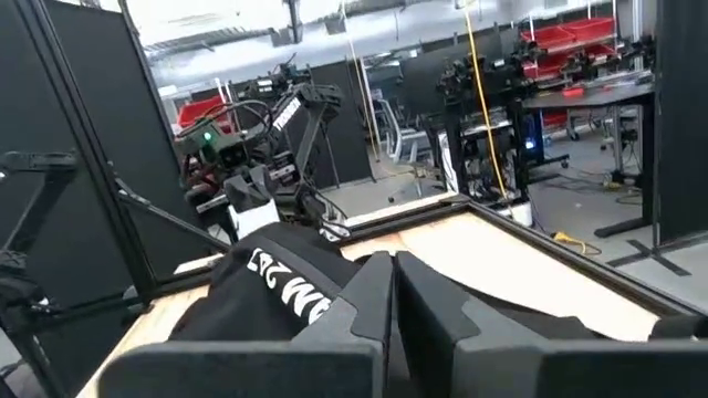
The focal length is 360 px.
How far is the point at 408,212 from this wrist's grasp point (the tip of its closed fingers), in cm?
77.5

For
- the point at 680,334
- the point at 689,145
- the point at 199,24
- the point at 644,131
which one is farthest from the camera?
the point at 199,24

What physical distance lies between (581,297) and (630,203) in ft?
9.633

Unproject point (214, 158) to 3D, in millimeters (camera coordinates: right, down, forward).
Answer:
(-234, -70, 594)

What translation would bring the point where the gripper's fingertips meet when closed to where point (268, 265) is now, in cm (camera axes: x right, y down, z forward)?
(-10.2, 4.9, 26.8)

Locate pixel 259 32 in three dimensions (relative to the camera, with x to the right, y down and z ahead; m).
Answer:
(-1.190, -2.094, 4.446)

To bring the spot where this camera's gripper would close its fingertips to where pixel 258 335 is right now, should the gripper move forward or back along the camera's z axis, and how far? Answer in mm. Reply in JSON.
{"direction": "forward", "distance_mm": 245}

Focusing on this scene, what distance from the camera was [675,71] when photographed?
176.4 centimetres

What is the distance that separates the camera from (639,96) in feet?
6.683

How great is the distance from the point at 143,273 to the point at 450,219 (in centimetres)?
67.4

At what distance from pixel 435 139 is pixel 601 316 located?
109.32 inches

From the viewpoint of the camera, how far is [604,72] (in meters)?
3.452

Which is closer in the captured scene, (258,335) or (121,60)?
(258,335)

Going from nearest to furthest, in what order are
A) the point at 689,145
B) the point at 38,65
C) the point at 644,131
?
1. the point at 38,65
2. the point at 689,145
3. the point at 644,131

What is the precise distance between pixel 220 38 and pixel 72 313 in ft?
14.371

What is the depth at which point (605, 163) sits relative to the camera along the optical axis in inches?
143.86

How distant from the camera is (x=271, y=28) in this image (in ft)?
14.670

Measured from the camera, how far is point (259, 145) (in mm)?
632

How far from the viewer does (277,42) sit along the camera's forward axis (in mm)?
4512

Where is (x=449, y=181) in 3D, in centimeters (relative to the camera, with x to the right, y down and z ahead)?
(74.6, -15.2, 284.5)

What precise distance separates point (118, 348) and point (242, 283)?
372 mm

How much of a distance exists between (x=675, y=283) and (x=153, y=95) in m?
2.660

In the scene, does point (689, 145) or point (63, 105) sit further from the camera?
point (689, 145)

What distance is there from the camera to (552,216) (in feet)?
9.411

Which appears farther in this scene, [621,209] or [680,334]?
[621,209]

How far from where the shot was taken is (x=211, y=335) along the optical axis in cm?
37.7

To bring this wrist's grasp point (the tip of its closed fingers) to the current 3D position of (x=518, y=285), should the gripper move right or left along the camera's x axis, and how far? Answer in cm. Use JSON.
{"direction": "right", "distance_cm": 22.0}
